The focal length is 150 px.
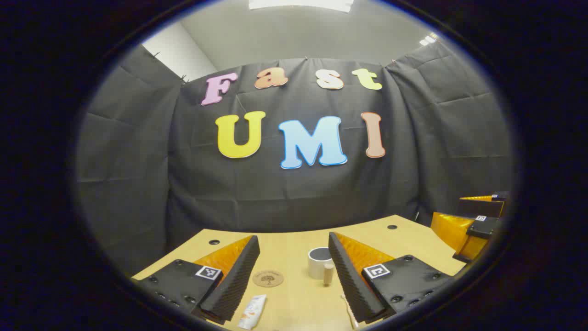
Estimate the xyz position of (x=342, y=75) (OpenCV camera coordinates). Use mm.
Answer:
(416, -919, 966)

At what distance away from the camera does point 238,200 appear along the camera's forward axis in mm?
917

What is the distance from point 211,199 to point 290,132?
2.520 feet

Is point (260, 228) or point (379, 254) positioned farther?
point (260, 228)

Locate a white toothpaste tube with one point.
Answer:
(252,312)

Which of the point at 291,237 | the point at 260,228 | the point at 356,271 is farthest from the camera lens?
the point at 260,228

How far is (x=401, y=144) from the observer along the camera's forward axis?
0.914 meters

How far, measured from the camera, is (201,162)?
0.922 m

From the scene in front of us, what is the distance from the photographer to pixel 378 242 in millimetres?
497

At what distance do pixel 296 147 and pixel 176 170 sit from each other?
0.972 metres

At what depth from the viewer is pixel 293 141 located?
943mm

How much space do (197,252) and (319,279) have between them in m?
0.532

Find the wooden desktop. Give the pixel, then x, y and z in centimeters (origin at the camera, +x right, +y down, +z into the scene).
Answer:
(294, 243), at (0.2, 38.9, 61.3)

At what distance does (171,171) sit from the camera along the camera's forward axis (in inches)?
35.77

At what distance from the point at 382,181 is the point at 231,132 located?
116.6cm

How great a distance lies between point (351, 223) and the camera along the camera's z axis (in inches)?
36.28

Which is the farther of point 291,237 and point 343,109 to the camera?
point 343,109

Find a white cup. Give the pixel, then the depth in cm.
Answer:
(319, 261), 34.0 cm

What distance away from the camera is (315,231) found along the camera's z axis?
2.370 feet

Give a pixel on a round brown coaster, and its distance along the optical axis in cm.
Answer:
(268, 278), 35.9 cm

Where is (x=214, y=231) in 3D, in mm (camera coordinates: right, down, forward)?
(-472, 415, 718)

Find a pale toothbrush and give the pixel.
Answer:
[349,310]
